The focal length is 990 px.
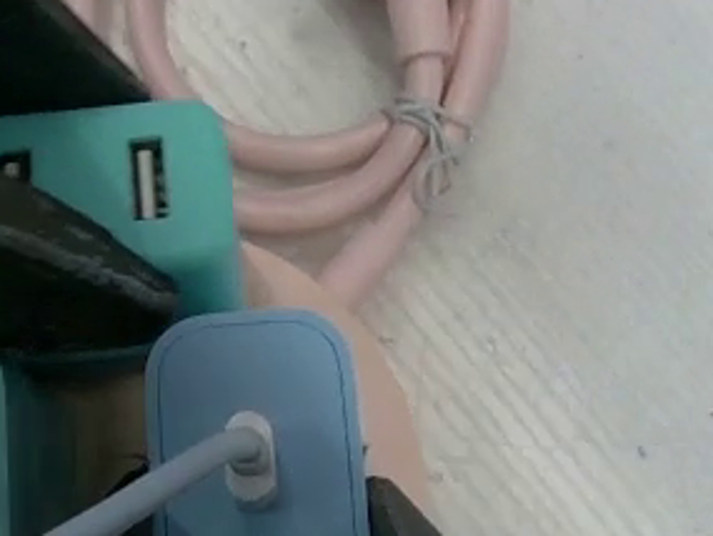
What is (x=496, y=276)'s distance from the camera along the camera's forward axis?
0.211 metres

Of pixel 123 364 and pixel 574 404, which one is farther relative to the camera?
pixel 574 404

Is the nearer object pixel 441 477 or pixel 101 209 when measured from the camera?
pixel 101 209

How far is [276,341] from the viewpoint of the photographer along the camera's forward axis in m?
0.127

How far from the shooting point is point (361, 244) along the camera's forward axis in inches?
7.75

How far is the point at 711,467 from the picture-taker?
0.208 metres

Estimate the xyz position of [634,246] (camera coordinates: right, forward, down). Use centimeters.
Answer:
(5.8, 21.4, -0.4)

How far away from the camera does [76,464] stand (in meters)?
0.155

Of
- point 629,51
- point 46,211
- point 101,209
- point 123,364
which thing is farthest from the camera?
point 629,51

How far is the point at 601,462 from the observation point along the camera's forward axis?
207 mm

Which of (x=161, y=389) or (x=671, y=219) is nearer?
(x=161, y=389)

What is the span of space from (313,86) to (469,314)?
0.058 metres

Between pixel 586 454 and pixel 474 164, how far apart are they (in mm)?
65

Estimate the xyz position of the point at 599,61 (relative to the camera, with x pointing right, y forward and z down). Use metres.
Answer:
(0.051, 0.220, -0.043)

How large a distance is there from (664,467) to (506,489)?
0.109 feet

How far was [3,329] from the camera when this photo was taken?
0.393 ft

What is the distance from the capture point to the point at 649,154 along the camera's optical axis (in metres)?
0.217

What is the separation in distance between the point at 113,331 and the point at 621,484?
12.2cm

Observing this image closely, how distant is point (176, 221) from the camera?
130 mm

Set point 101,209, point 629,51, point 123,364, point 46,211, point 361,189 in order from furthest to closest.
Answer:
point 629,51, point 361,189, point 123,364, point 101,209, point 46,211

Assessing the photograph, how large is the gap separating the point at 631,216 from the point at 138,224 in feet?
0.398

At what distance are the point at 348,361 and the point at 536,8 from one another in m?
0.121

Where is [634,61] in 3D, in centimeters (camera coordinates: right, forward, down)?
(5.8, 22.0, -4.3)
